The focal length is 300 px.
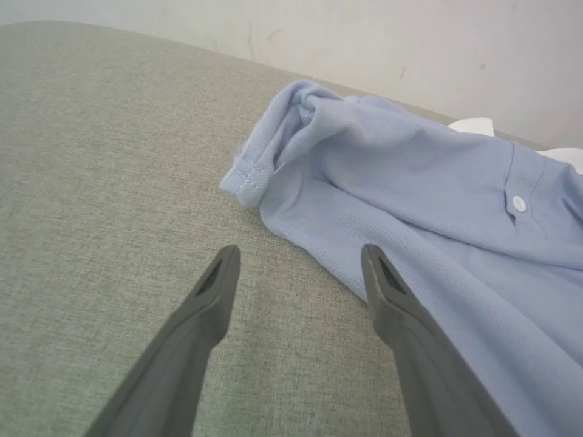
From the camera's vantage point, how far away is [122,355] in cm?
12.6

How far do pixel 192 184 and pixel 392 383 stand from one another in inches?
5.93

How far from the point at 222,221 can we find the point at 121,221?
51 mm

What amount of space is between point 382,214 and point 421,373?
12.1cm

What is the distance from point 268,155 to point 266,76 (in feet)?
0.73

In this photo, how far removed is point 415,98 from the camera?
1.744 ft

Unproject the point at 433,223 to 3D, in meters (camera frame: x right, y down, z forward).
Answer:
(0.089, 0.003, 0.184)

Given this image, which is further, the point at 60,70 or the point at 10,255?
the point at 60,70

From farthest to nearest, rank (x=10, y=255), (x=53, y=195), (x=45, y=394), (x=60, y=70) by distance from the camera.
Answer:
(x=60, y=70), (x=53, y=195), (x=10, y=255), (x=45, y=394)

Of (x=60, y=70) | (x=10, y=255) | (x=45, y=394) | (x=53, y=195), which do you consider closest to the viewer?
(x=45, y=394)

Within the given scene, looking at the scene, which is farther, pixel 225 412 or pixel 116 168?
pixel 116 168

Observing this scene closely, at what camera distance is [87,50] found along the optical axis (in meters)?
0.29

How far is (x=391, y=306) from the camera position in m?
0.08

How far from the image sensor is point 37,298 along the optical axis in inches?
5.26

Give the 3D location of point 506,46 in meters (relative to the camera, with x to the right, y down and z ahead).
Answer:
(0.348, -0.279, 0.447)

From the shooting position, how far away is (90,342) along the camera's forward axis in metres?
0.13

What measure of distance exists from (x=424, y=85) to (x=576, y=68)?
25.4cm

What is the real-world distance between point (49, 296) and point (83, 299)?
0.047 ft

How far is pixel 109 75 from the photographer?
0.26 metres

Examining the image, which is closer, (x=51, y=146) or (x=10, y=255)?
(x=10, y=255)

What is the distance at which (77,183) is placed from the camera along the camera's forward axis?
173mm

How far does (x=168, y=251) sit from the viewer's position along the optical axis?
154 millimetres

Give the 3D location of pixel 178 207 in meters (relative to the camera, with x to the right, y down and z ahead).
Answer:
(-0.062, -0.006, 0.172)
